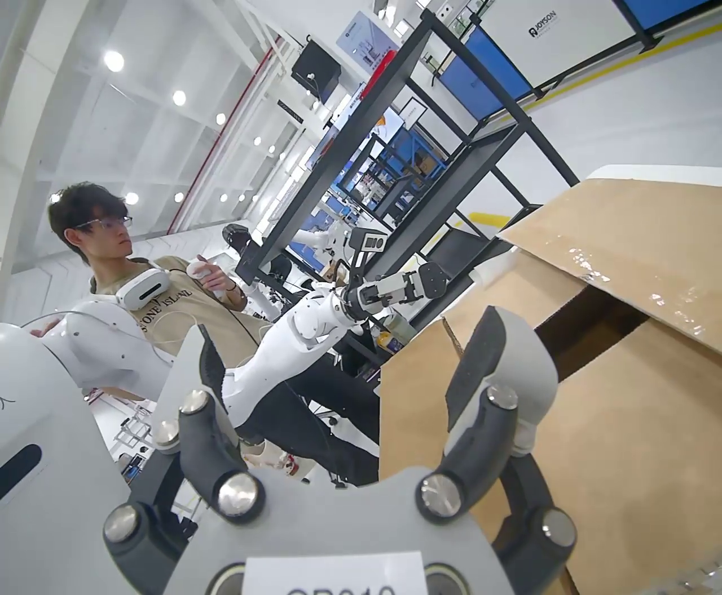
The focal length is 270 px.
How far does the camera sit from point (346,528)? Answer in a sentence.
The image puts point (346,528) at a depth of 5.5 cm.
From where the camera stands, is point (462,504) or point (203,287) closer? Answer in a sentence.
In the comparison between point (462,504) and point (203,287), the closer to the camera is point (462,504).
Who's closer to the camera, point (150,370) or point (343,461)? Answer in a sentence.
Comparing point (150,370) with point (343,461), the nearer to the camera is point (150,370).
Is it point (100,377) or point (547,241) that's closer to the camera? Answer in a sentence.
Of point (100,377) and point (547,241), the one in front from the camera's view is point (547,241).
How far is point (150,370) away from point (346,528)? Answer in a sentence.
Between point (150,370) and point (346,528), the distance is 55.6 cm.
